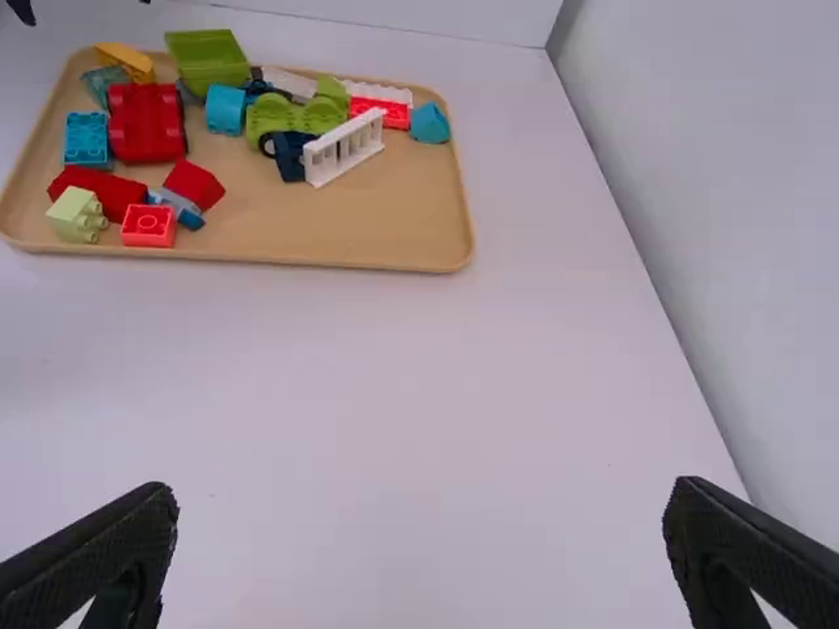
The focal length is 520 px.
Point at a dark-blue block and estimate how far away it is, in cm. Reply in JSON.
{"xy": [289, 157], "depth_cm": 45.0}
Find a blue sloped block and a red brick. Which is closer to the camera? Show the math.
Blue sloped block: pixel (430, 125), depth: about 53.3 cm
Red brick: pixel (148, 226), depth: about 39.5 cm
Depths: 39.5 < 53.3
Closer: red brick
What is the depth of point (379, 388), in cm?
38.0
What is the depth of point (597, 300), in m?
0.476
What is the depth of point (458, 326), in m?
0.425
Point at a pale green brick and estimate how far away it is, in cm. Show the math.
Location: (76, 218)
Endpoints: (60, 238), (96, 198)
Span in pixels = sqrt((96 - 60)^2 + (238 - 198)^2) = 54 px
True span: about 4.0 cm
Distance = focal length * true span / span in pixels = 520 * 4.0 / 54 = 38.5 cm
